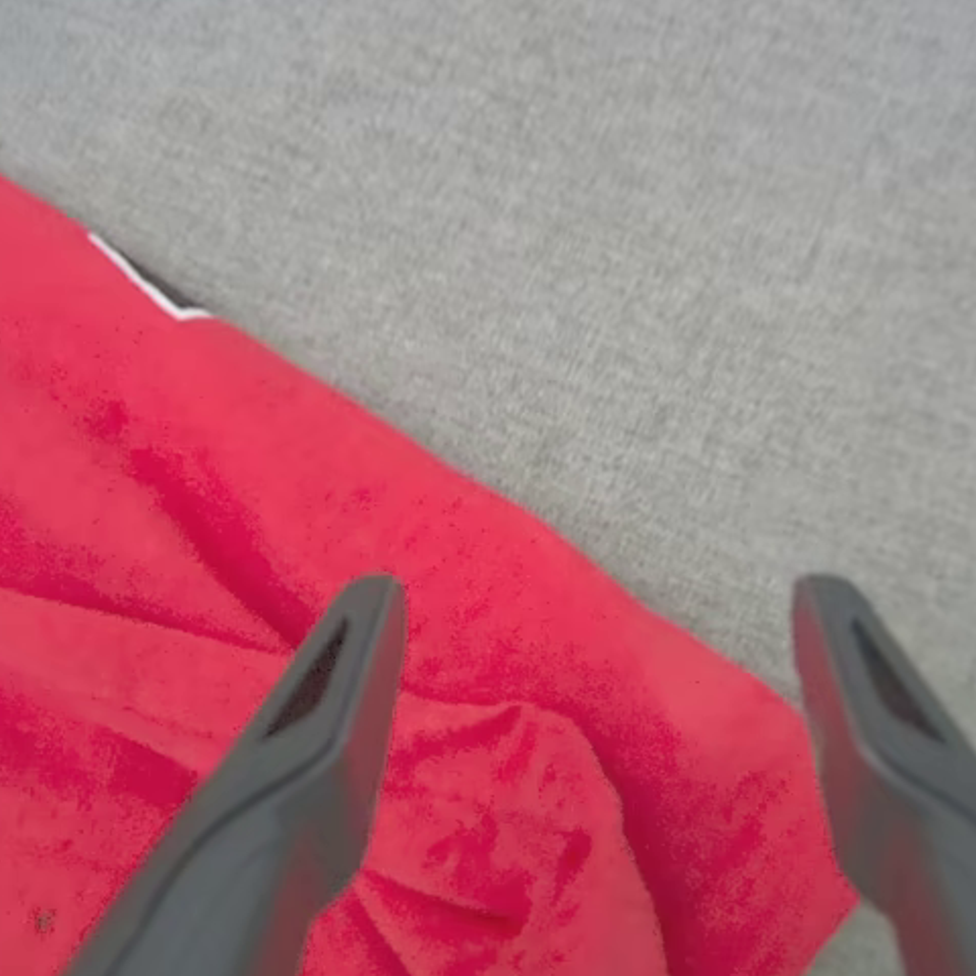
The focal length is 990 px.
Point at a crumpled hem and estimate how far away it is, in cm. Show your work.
Position in the image: (507, 928)
Endpoints: (400, 967), (643, 885)
Apparent size = sqrt((643 - 400)^2 + (967 - 885)^2) = 256 px
Physical size ≈ 4.0 cm
Distance = focal length * physical size / apparent size = 990 * 4.0 / 256 = 15.5 cm
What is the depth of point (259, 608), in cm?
17.2
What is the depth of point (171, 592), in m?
0.17
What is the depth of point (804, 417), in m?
0.18
